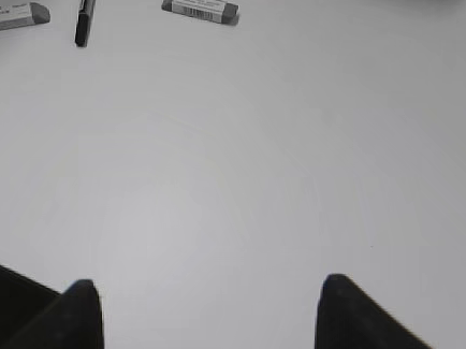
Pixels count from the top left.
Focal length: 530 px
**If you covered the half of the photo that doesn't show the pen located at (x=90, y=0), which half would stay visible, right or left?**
left

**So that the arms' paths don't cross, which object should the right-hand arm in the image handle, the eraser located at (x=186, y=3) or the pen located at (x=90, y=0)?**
the eraser

